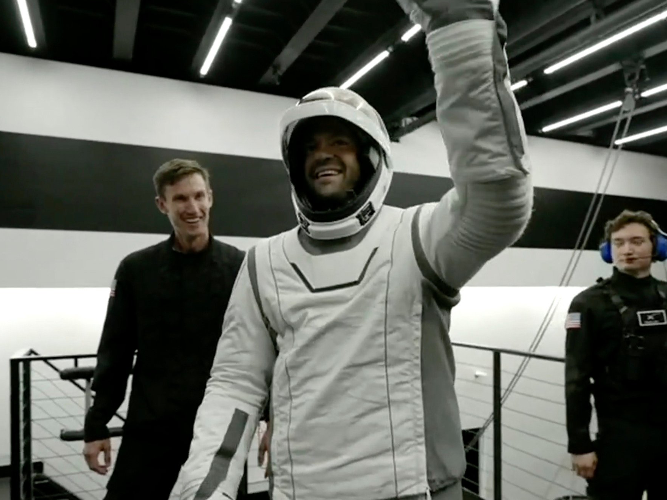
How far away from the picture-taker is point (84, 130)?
531 cm

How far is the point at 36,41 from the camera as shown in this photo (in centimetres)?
483

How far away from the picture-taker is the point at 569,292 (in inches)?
312

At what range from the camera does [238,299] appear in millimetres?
1323

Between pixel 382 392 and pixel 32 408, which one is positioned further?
pixel 32 408

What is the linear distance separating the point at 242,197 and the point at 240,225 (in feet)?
0.94

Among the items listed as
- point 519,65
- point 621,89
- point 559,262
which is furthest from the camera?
point 559,262

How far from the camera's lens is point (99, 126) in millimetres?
5364

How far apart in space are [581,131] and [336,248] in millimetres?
7315

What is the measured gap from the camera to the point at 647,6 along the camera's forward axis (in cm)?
382

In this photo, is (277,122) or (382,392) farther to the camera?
(277,122)

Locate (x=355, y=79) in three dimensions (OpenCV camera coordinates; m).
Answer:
(0.23, -1.70, 5.69)

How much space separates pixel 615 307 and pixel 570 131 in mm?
5717

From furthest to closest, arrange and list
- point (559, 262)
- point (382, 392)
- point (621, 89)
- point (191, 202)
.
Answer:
point (559, 262) → point (621, 89) → point (191, 202) → point (382, 392)

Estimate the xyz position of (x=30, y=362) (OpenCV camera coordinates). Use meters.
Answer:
(-1.81, 0.68, 3.47)

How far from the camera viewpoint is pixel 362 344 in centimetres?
109

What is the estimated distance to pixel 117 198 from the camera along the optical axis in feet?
17.7

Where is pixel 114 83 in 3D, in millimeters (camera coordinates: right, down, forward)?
(-2023, -1538, 5442)

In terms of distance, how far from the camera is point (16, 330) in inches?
212

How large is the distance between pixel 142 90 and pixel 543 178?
4.95 m

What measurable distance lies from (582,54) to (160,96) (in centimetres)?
392

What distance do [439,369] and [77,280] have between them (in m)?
4.82

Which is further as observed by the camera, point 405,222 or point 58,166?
point 58,166
